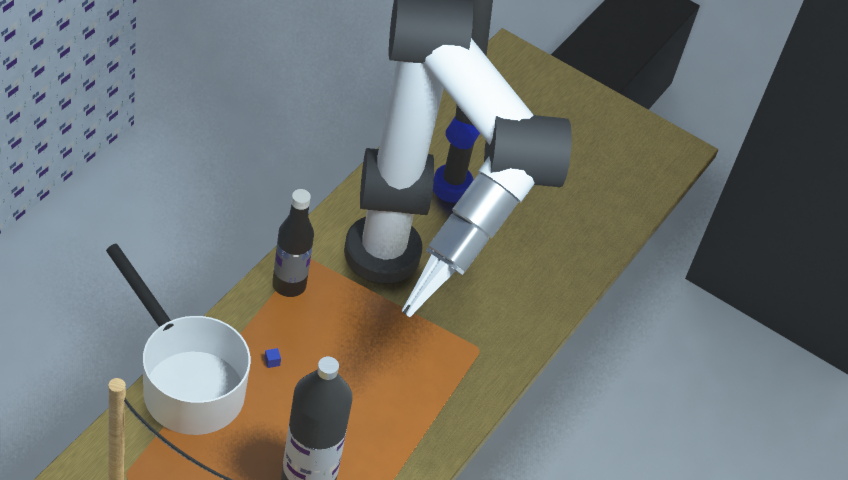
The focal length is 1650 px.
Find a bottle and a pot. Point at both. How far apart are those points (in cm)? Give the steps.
Bottle: pixel (294, 248), depth ≈ 275.5 cm
Pot: pixel (189, 365), depth ≈ 272.7 cm
Offset across the image ≈ 25.8 cm
Depth offset = 275.5 - 272.7 = 2.8 cm
Total distance = sqrt(offset across the image^2 + depth offset^2) = sqrt(25.8^2 + 2.8^2) = 26.0 cm
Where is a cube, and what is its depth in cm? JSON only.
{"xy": [272, 358], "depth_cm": 273.9}
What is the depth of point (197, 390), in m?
2.697
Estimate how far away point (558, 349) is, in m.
2.886
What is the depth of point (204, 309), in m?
3.916
